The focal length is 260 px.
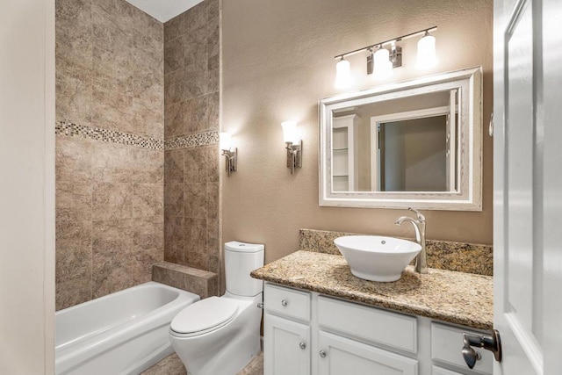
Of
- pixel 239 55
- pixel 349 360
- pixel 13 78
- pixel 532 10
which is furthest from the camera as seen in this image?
pixel 239 55

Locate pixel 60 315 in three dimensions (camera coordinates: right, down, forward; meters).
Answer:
(-1.67, 0.97, 1.94)

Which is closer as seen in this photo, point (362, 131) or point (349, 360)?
point (349, 360)

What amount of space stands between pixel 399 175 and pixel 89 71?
261 centimetres

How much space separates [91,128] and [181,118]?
2.49 ft

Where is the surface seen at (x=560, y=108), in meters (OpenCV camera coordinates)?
(0.36, -0.10, 0.33)

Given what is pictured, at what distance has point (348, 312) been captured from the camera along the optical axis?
114cm

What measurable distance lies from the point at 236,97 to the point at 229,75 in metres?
0.23

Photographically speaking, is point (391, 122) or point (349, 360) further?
point (391, 122)

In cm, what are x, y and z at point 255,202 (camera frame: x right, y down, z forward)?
(-21, 12, 214)

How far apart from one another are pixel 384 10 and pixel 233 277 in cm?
212

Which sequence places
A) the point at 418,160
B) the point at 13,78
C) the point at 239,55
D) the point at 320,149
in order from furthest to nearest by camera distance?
the point at 239,55, the point at 320,149, the point at 418,160, the point at 13,78

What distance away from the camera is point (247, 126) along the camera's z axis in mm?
2193

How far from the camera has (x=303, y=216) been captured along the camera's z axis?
192cm

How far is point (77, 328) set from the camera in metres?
2.05

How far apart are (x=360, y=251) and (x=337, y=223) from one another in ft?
1.94

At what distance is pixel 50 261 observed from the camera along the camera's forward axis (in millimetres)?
415

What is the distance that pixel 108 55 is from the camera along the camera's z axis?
2.31m

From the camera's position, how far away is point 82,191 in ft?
7.08

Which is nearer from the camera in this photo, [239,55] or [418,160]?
[418,160]

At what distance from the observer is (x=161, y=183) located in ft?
9.01

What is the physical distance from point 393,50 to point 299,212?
1.22m

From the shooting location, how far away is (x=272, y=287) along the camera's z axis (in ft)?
4.46
